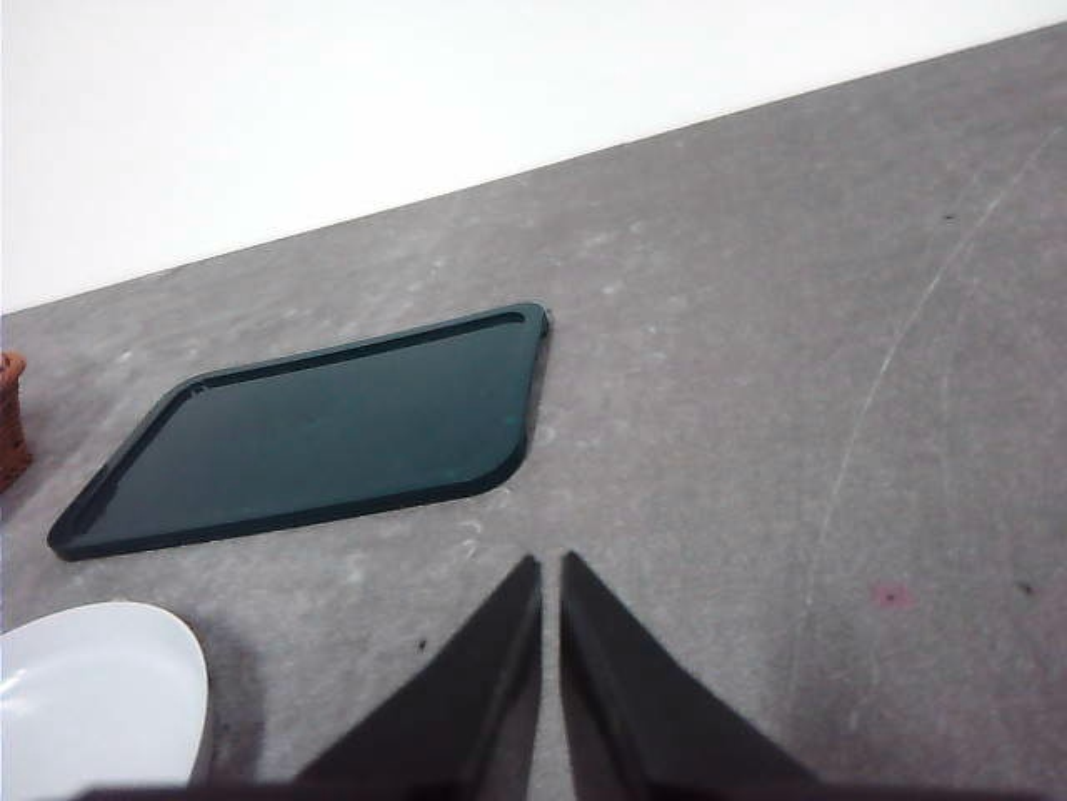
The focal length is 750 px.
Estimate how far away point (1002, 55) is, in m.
0.566
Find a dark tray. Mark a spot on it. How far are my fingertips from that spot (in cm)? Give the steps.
Where the fingertips would meet: pixel (552, 579), depth ≈ 12.3 cm
Dark tray: pixel (317, 431), depth ≈ 41.2 cm
Forward = object depth - fingertip depth = 41.2 - 12.3 = 28.9 cm
Right of the fingertips ≈ -12.7 cm
Down from the fingertips ≈ -1.2 cm
Straight-line distance = sqrt(forward^2 + right^2 + down^2) = sqrt(28.9^2 + (-12.7)^2 + (-1.2)^2) = 31.6 cm
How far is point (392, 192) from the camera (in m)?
0.718
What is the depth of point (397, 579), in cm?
30.4
